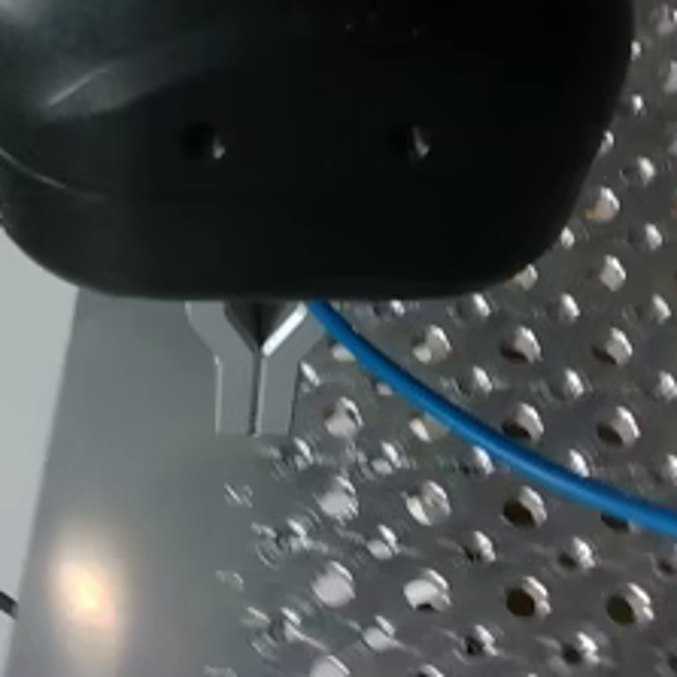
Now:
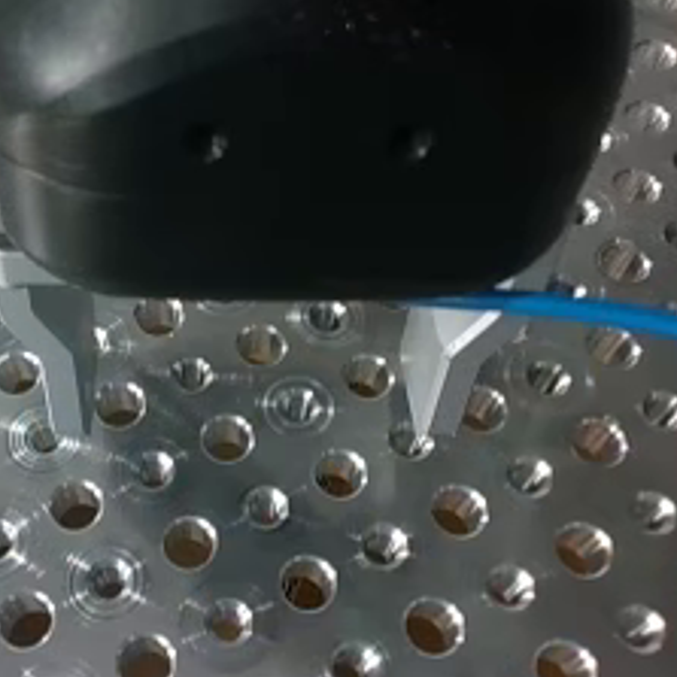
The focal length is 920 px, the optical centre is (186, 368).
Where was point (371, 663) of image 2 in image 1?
out of view
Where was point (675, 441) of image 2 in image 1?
out of view
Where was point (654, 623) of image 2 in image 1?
out of view
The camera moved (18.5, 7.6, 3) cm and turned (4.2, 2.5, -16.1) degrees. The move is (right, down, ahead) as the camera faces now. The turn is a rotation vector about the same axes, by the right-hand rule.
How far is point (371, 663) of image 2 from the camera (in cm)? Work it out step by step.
Same point in image 1: out of view, so can't triangulate
Depth by eye ~ 14.2 cm
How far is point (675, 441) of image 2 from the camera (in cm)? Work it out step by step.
Same point in image 1: out of view, so can't triangulate
Depth by eye ~ 15.9 cm
